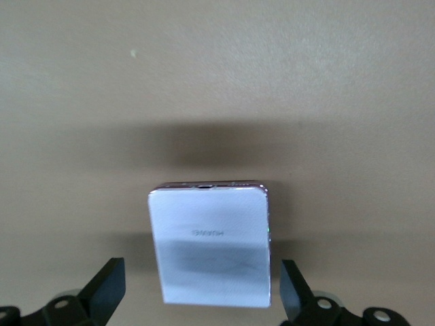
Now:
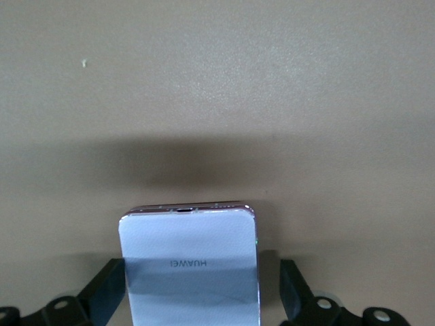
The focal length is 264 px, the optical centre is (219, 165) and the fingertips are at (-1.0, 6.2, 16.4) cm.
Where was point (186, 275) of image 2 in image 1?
[206, 243]
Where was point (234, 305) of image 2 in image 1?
[247, 271]
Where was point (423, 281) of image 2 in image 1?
out of view
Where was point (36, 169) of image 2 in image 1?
[90, 145]
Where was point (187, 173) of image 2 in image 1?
[218, 154]
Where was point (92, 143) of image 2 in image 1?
[138, 124]
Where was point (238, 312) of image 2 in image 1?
[251, 280]
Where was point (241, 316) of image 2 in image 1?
[254, 285]
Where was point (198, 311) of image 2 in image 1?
[215, 276]
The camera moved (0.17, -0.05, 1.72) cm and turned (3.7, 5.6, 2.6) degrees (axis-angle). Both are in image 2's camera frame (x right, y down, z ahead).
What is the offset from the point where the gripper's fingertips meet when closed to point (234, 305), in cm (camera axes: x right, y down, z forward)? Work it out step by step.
Match in image 1: (247, 271)
Lens distortion: small
Corrected for the turn = (247, 271) rotated by (-3.7, -5.6, -2.6) degrees = (227, 290)
Disparity in y = 290 - 305 = -15 px
Pixels from centre = 290 - 165 = 125 px
Depth = (focal length · move down - pixels from centre · move ahead) / disparity = (264 · (-0.05) - 125 · 1.72) / (-15) = (-13.2 - 215) / (-15) = -228.2 / (-15) = 15.2 cm
Right of the camera = (x - centre x) · depth / focal length = (234 - 219) · 15.2 / 264 = 0.9 cm
Down from the camera = (y - centre y) · depth / focal length = (305 - 165) · 15.2 / 264 = 8.1 cm
From the fingertips = (right, down, depth) - fingertips = (0.9, 8.1, 15.2) - (-1.0, 6.2, 16.4) = (1.9, 1.9, -1.2) cm
Between the fingers? maybe
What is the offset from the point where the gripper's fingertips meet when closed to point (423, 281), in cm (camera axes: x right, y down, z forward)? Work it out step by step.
Match in image 1: out of view, so can't triangulate
Estimated depth ≈ 16.4 cm
Right of the camera ≈ 12.8 cm
Down from the camera ≈ 7.3 cm
From the fingertips = (right, down, depth) - fingertips = (12.8, 7.3, 16.4) - (-1.0, 6.2, 16.4) = (13.8, 1.1, 0.0) cm
Between the fingers? no
